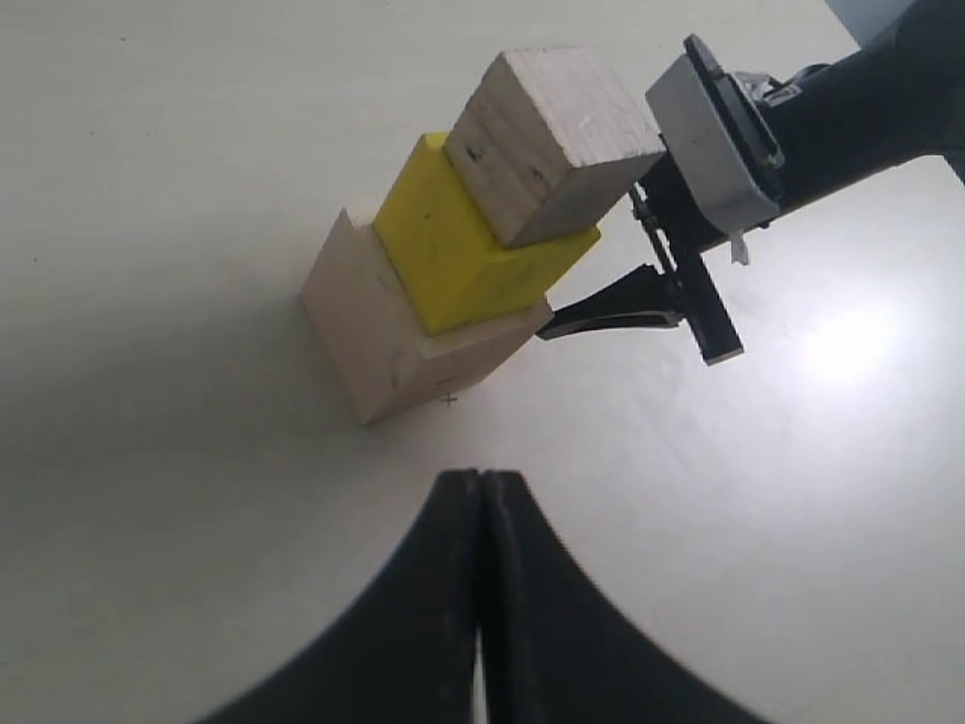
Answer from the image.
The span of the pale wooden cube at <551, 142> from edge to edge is 6.6 centimetres.
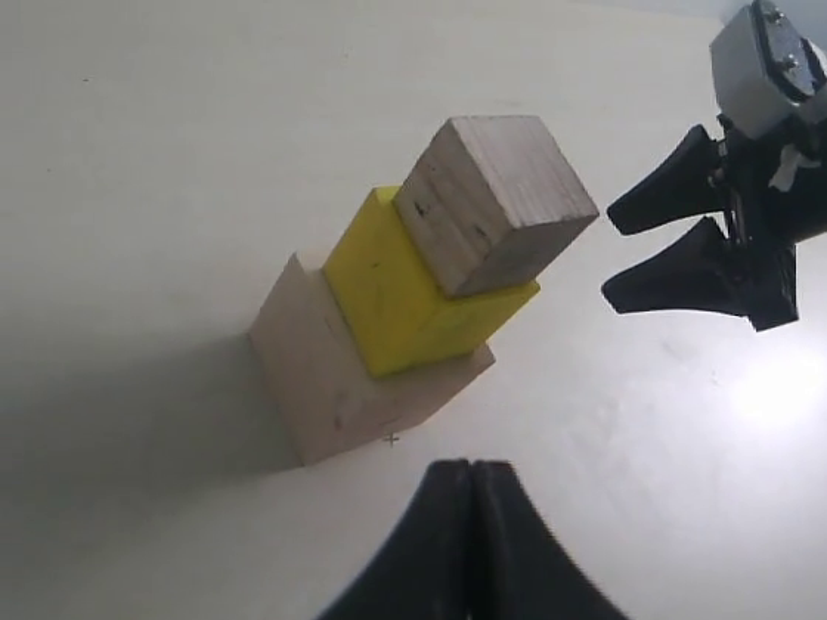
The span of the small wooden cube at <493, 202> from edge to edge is 6.7 centimetres.
